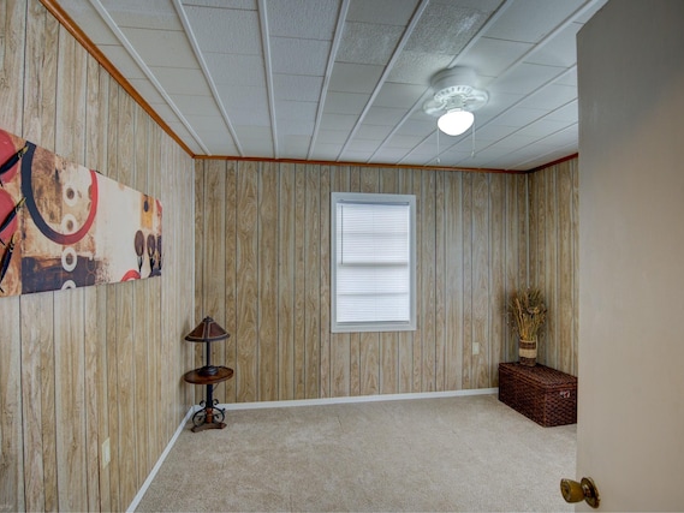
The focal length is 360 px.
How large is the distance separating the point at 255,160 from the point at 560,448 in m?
3.63

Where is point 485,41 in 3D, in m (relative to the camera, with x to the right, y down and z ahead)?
(0.63, -0.96, 1.60)

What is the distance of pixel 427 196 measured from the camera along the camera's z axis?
3870 mm

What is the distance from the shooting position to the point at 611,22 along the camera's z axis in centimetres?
84

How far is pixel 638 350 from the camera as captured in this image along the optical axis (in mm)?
746

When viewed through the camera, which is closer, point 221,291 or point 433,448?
point 433,448

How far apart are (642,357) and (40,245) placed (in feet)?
5.83

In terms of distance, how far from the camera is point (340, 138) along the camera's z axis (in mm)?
2905

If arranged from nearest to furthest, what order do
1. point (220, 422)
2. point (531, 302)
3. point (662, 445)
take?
point (662, 445) → point (220, 422) → point (531, 302)

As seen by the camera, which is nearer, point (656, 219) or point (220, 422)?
point (656, 219)

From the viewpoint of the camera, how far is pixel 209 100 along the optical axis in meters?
2.17

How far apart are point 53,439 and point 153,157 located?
5.74 feet

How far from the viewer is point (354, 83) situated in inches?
77.4

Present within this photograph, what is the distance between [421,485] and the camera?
232 cm

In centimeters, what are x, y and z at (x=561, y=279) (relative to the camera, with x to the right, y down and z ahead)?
(218, 23, 358)

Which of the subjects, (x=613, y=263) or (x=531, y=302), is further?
(x=531, y=302)

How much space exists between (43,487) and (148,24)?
186cm

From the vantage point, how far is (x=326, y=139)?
115 inches

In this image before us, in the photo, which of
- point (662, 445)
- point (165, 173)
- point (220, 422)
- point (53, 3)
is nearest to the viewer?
point (662, 445)

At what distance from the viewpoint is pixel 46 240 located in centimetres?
128

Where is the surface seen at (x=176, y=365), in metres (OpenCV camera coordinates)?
(-1.37, 0.90, 2.90)

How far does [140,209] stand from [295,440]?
2.10 meters

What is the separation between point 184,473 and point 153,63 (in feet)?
8.30
